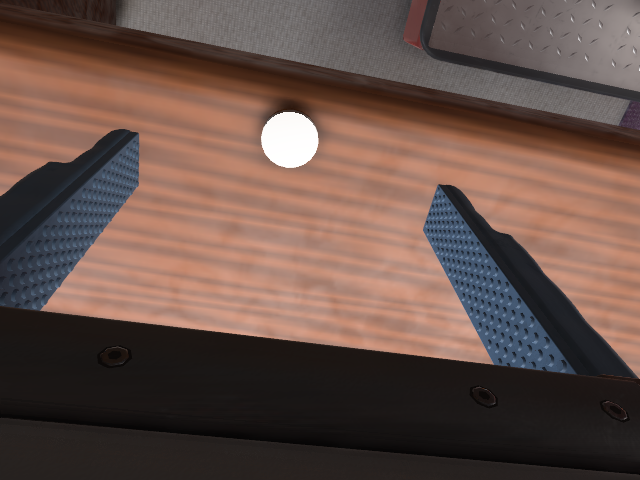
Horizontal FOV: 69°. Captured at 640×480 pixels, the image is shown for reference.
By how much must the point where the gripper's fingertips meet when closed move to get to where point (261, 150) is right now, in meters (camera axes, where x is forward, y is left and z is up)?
(0.065, 0.021, 0.027)

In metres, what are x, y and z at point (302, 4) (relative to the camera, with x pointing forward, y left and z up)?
(0.953, 0.036, 0.480)

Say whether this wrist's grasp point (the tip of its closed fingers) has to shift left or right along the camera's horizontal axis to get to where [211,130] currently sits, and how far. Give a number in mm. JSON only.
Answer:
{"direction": "left", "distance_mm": 48}

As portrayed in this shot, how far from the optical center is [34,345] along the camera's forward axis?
0.224 feet

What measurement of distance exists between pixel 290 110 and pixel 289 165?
0.031m

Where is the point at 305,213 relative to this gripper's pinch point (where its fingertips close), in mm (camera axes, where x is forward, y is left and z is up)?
(86, -4, -8)

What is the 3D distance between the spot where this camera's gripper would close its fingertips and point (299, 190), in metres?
0.079

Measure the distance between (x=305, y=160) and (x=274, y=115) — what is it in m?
0.030

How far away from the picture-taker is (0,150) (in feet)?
0.867

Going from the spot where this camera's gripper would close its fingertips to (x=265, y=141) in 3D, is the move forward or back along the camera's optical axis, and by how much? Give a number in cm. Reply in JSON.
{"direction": "forward", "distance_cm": 5.5}

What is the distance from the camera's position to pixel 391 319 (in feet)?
1.101

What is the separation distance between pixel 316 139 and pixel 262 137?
0.030 metres

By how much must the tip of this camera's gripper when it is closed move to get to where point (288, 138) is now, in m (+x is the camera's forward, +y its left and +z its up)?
(0.055, 0.005, 0.032)

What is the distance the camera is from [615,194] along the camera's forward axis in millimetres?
297

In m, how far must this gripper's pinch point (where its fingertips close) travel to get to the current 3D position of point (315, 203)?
0.084

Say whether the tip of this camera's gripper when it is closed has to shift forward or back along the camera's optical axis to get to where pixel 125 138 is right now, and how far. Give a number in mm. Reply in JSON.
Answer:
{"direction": "back", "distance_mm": 24}

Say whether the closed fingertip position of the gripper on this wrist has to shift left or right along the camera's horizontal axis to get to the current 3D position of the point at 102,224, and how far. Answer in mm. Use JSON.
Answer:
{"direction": "left", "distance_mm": 63}

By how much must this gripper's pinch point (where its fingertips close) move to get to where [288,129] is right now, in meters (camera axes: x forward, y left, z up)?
(0.052, 0.004, 0.037)

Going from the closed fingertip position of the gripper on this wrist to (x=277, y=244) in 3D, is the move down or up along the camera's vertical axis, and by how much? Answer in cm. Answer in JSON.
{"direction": "down", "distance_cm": 2.7}

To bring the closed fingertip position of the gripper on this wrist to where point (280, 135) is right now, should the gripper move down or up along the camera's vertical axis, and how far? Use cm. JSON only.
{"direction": "up", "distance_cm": 3.4}
